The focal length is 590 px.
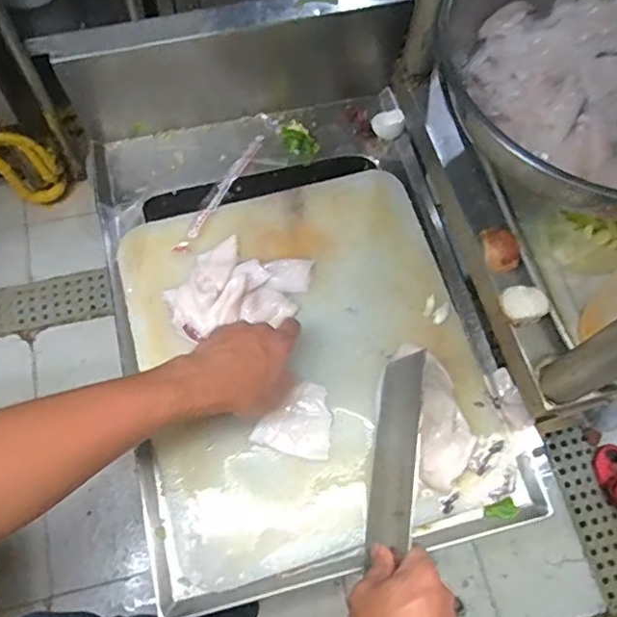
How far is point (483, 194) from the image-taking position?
0.625 m

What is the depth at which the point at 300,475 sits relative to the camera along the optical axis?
22.79 inches

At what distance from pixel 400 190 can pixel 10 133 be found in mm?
988

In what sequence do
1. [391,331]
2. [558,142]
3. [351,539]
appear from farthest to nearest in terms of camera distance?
[391,331], [351,539], [558,142]

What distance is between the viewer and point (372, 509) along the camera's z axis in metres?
0.557

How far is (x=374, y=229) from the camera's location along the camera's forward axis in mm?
676

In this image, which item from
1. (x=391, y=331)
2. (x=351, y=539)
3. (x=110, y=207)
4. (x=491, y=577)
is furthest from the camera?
(x=491, y=577)

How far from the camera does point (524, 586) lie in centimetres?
128.9

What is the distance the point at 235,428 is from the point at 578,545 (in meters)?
1.036

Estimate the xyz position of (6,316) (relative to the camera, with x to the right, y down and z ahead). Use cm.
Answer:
(-73.7, 1.9, 141.6)

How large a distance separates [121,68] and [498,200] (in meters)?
0.434

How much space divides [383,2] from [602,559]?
1.238 metres

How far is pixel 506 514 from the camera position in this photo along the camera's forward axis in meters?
0.601

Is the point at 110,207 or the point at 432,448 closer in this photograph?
the point at 432,448

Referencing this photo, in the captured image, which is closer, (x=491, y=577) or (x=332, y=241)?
(x=332, y=241)

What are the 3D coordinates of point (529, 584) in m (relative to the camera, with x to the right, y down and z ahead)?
(0.473, 0.591, 1.288)

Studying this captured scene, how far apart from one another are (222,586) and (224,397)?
0.205 m

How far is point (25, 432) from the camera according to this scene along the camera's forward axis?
0.399 m

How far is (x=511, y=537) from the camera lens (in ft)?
4.308

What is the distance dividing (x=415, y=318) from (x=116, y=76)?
0.428 m

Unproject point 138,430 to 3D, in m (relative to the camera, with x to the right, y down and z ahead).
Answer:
(-0.128, 0.092, 0.442)

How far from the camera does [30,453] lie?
1.291 feet

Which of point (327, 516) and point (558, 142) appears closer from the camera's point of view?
point (558, 142)
